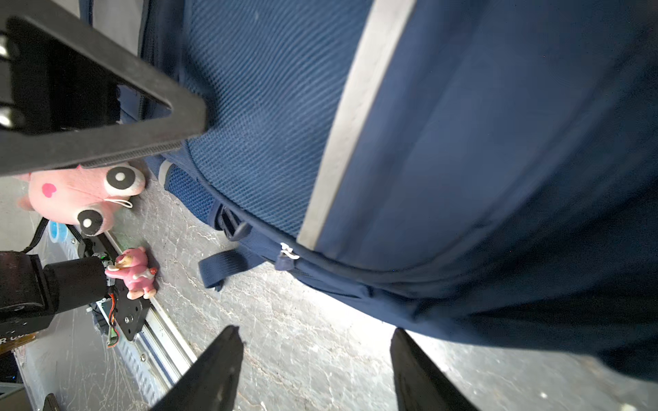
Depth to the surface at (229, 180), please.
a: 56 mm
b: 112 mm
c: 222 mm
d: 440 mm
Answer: b
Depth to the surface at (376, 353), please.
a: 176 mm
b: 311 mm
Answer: a
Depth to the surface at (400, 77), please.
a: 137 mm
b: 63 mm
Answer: b
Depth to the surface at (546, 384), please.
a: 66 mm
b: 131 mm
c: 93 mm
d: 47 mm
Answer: b
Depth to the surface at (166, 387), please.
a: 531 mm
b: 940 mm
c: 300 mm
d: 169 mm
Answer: c
